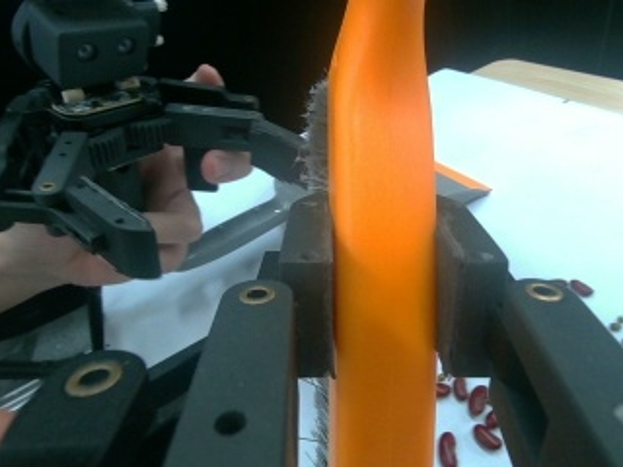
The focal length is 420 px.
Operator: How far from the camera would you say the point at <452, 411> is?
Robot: 21.7 cm
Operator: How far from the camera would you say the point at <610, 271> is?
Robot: 25.3 cm
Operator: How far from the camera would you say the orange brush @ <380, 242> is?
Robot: 7.5 cm
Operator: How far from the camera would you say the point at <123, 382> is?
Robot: 6.1 cm
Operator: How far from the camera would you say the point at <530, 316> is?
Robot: 6.3 cm
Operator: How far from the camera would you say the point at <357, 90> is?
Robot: 7.6 cm
